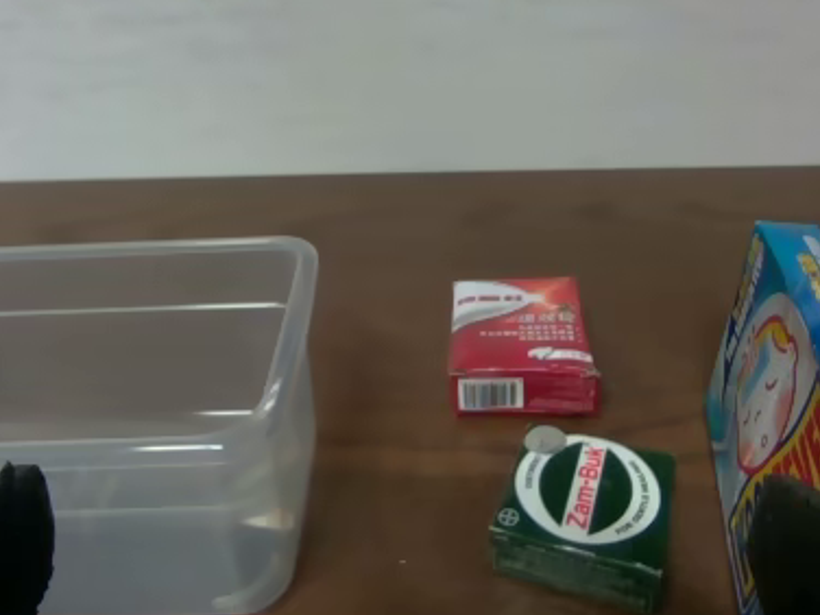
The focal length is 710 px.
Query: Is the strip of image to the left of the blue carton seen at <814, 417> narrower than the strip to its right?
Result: No.
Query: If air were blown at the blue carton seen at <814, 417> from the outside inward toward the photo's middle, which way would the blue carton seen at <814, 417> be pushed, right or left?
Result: Left.
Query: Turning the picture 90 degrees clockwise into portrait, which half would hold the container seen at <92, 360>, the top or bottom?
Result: Top.
